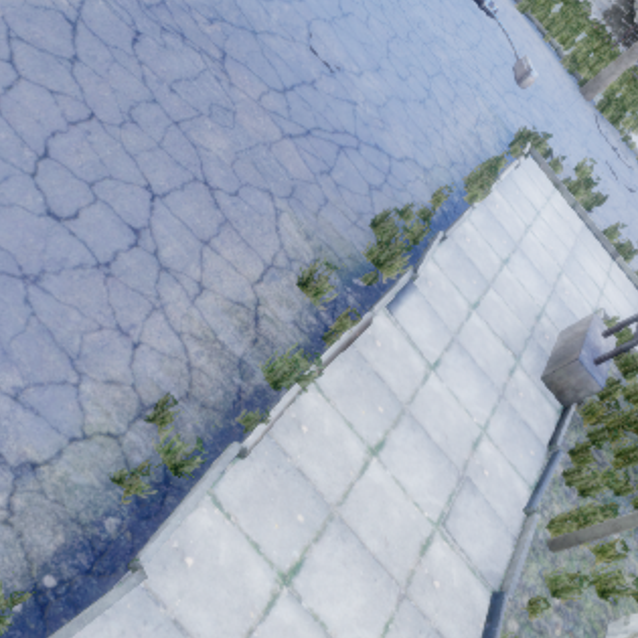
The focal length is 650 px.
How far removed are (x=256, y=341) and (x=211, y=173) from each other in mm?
2162

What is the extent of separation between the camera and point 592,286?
46.3 ft

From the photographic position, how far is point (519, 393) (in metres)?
9.58

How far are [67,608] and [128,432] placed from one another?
57.8 inches

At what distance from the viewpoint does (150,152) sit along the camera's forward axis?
693 centimetres

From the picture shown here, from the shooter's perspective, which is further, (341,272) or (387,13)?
(387,13)

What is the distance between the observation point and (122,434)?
4.73 metres

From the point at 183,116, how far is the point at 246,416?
384 centimetres

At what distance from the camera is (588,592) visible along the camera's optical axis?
799 cm

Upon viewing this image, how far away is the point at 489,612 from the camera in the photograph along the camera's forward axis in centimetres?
647

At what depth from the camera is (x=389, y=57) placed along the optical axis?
522 inches

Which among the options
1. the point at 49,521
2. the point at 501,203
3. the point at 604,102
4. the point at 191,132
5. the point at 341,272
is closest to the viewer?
the point at 49,521

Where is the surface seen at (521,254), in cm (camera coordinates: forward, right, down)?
(1247, 337, -96)

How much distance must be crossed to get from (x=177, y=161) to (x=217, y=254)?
1.18 m

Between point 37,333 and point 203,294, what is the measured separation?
6.13ft

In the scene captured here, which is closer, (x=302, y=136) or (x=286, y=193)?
(x=286, y=193)

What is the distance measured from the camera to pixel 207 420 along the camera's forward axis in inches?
213

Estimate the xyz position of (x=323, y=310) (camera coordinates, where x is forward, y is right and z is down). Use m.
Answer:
(7.47, 0.00, -0.04)

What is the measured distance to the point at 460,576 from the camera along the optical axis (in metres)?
6.54

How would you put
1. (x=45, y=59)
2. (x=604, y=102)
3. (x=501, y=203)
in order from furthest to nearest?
(x=604, y=102) → (x=501, y=203) → (x=45, y=59)

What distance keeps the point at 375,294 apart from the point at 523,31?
16324 millimetres

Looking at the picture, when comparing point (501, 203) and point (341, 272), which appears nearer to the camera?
point (341, 272)

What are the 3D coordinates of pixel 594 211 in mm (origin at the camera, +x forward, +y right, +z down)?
(17013, 6089, -2198)
